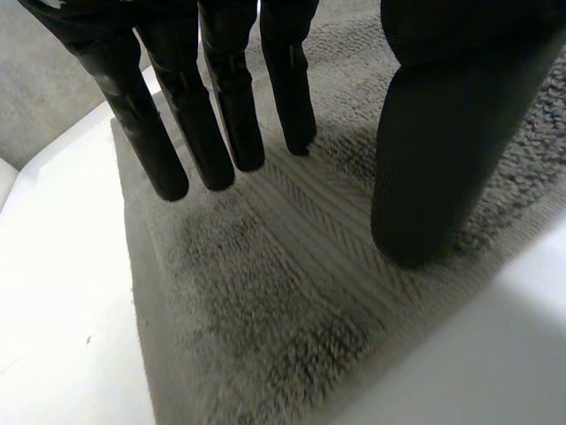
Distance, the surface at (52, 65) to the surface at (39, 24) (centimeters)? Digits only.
6.0
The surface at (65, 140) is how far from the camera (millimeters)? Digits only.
559
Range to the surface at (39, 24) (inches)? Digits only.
21.2
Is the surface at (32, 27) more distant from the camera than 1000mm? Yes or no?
no
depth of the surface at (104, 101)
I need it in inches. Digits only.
24.2
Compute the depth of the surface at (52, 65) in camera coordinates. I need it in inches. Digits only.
22.3
